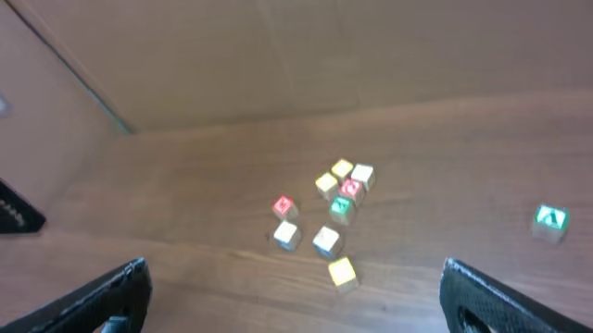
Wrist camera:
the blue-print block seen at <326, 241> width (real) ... 43 mm
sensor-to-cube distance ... 358 mm
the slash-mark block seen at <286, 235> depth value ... 478 mm
